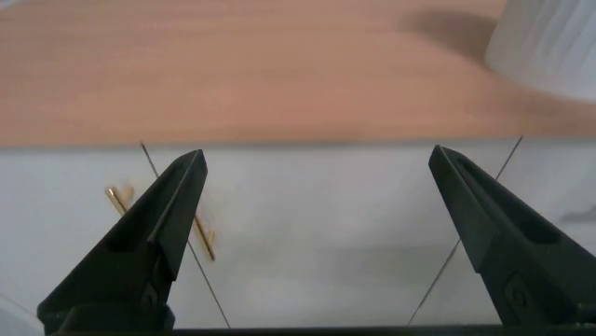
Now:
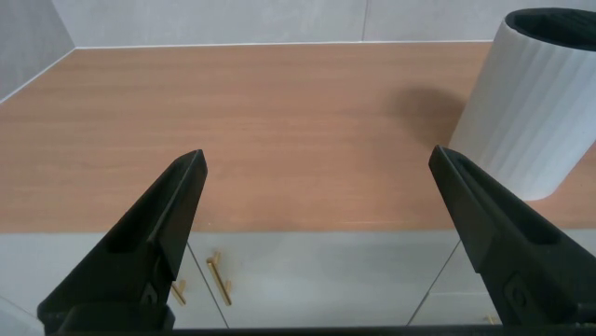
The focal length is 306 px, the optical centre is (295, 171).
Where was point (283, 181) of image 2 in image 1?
[278, 84]
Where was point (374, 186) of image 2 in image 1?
[397, 87]
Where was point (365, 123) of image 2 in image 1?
[379, 37]
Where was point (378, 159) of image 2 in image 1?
[399, 65]
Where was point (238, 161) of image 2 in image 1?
[222, 68]
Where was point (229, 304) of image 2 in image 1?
[212, 260]
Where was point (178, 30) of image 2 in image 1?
out of view
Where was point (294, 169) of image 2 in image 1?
[293, 74]
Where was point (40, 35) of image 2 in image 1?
out of view
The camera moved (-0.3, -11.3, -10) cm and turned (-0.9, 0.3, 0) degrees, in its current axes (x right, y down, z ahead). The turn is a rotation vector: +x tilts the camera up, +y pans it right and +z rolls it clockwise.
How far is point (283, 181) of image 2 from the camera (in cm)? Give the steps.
In image 1: (278, 84)
Lens distortion: small
Corrected for the turn = (278, 84) rotated by (0.9, -0.3, 0) degrees = (276, 79)
Parallax in y = 79 − 181 = -102 px
Pixels from centre = 79 − 171 = -92 px
Depth = (focal length × move down − pixels from centre × move ahead) ÷ parallax = (306 × (-11.3) − (-92) × (-10)) ÷ (-102) = (-3457.8 − 920) ÷ (-102) = -4377.8 ÷ (-102) = 42.9 cm
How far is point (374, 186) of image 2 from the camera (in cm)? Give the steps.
In image 1: (397, 87)
Lens distortion: small
Corrected for the turn = (397, 87) rotated by (0.9, -0.3, 0) degrees = (396, 82)
Parallax in y = 82 − 186 = -104 px
Pixels from centre = 82 − 171 = -89 px
Depth = (focal length × move down − pixels from centre × move ahead) ÷ parallax = (306 × (-11.3) − (-89) × (-10)) ÷ (-104) = (-3457.8 − 890) ÷ (-104) = -4347.8 ÷ (-104) = 41.8 cm
